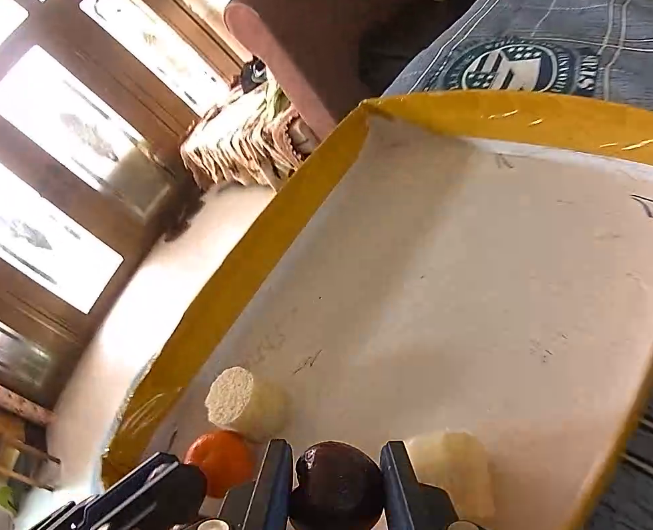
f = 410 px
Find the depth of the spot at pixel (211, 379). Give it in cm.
approx. 25.1 cm
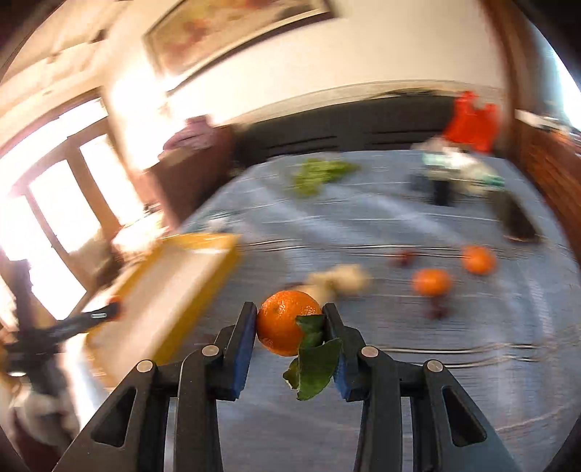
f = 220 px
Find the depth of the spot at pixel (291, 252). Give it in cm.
approx. 36.1 cm
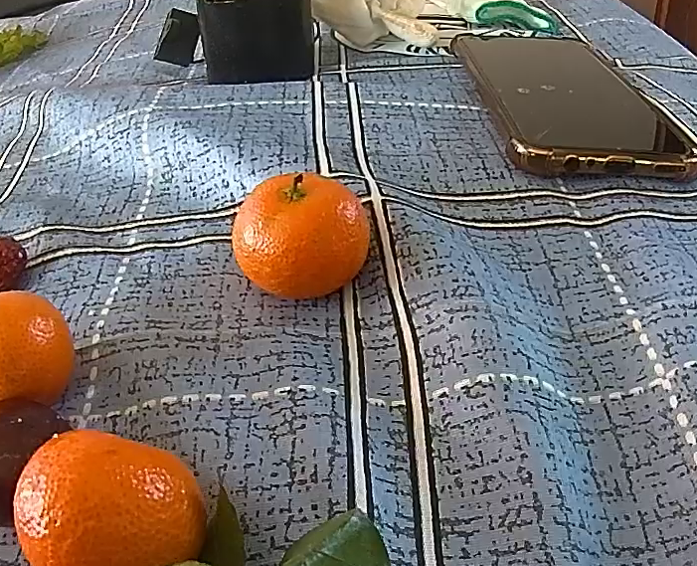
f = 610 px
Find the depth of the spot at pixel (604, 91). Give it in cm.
approx. 25.9 cm
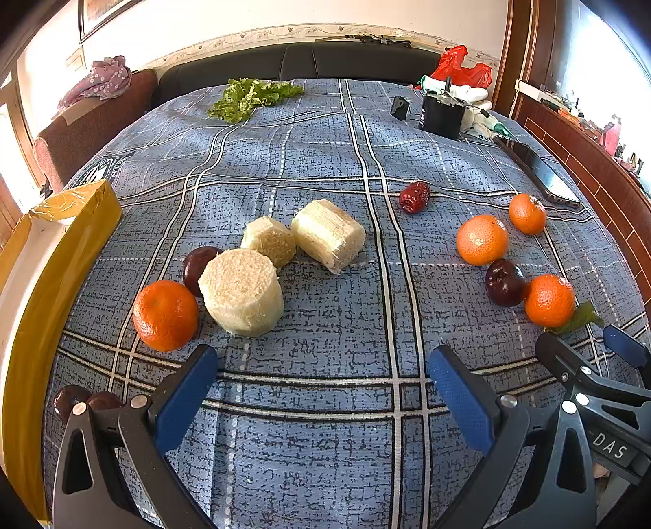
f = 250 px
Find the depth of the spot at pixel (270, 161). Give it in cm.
approx. 21.2 cm
